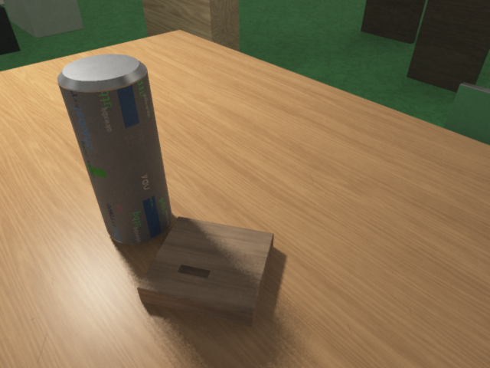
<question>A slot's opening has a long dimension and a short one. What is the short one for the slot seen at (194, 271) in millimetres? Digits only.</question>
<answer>7</answer>
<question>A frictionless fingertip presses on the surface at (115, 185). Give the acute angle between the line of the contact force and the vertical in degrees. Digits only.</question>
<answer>90</answer>
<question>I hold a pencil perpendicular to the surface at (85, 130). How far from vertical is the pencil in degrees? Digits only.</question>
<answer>90</answer>
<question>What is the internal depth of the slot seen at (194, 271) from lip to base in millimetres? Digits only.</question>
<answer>5</answer>
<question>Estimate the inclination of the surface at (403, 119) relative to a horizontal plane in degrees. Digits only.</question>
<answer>0</answer>
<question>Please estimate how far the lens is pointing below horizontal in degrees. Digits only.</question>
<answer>38</answer>
